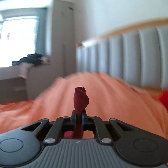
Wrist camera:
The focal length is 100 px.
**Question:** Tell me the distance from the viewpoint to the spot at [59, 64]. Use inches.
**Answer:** Looks like 68.2 in.

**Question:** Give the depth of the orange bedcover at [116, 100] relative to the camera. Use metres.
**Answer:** 0.243 m from the camera.

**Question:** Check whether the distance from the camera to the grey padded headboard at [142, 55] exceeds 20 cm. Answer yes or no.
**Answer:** Yes

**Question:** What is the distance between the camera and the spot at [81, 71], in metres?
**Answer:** I'd say 1.315 m.

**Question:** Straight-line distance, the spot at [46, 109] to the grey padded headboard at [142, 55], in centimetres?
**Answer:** About 67.1 cm, straight-line.

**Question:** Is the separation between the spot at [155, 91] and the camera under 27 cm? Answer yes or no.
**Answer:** No

